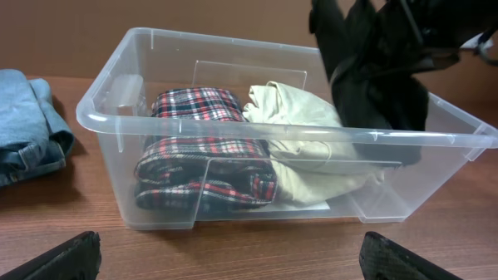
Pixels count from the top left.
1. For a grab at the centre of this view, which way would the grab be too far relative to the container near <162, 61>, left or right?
right
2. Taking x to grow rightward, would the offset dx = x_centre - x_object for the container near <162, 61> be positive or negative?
positive
